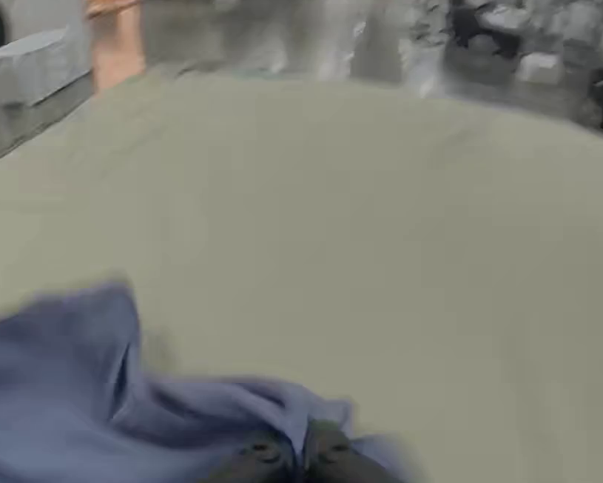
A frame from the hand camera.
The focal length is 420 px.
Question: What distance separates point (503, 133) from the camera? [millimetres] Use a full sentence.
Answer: The depth of point (503, 133) is 691 millimetres.

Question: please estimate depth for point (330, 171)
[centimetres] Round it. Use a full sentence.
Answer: The distance between the lens and point (330, 171) is 54 centimetres.

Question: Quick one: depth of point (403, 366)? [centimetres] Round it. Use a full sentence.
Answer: The z-distance from the camera to point (403, 366) is 31 centimetres.

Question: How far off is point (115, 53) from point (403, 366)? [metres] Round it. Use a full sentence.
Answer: The straight-line distance between point (403, 366) and point (115, 53) is 3.56 metres.

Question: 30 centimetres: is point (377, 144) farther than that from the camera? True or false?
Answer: true

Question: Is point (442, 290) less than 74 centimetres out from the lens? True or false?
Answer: true

